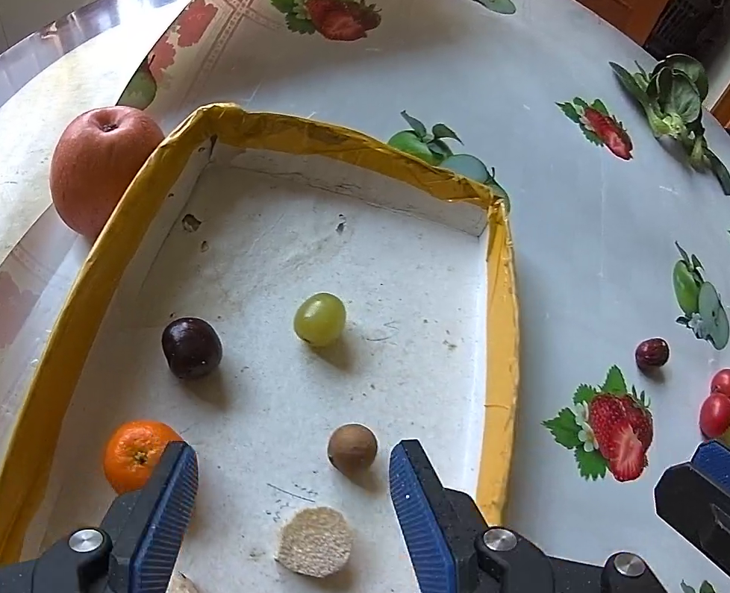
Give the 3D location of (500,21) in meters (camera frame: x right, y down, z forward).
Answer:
(0.141, -0.266, 0.377)

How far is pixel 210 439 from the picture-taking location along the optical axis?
0.189m

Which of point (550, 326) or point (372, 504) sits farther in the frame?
point (550, 326)

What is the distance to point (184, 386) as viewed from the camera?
19.8cm

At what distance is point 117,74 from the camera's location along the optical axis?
1.192 ft

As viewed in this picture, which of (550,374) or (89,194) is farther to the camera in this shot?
(550,374)

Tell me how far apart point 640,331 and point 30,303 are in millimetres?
387

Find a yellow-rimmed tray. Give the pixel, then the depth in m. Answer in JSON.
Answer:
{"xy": [502, 321], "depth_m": 0.225}

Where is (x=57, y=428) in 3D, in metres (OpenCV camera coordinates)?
(-0.126, 0.054, 0.153)

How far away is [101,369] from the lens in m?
0.186

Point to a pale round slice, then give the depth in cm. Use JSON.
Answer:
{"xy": [315, 543], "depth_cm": 16.3}

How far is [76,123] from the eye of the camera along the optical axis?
189 mm

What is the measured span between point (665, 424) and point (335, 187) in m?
0.272

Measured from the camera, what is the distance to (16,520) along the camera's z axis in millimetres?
122

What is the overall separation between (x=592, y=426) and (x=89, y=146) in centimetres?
31.3

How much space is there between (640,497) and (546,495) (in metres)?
0.077

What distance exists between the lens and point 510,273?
23.0 centimetres

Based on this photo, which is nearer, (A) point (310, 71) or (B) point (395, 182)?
(B) point (395, 182)

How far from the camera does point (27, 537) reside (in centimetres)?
13.0
